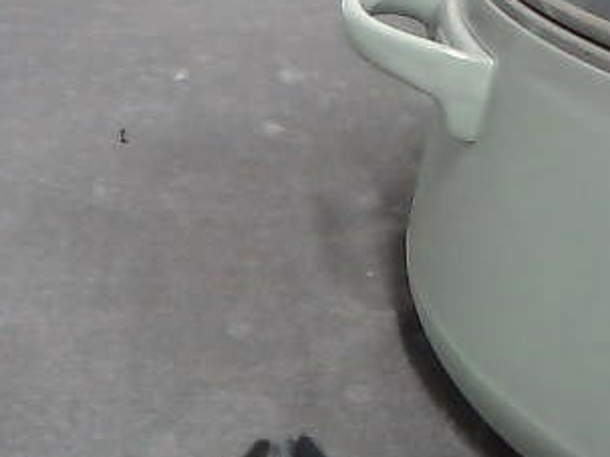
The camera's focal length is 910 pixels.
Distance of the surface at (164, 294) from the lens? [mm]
352 mm
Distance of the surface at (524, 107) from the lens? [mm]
238 mm
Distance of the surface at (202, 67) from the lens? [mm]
553 mm
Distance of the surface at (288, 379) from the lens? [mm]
316 mm
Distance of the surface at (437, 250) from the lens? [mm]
292 mm
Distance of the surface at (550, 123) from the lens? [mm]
230 mm
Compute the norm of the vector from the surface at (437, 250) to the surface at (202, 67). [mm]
300 mm
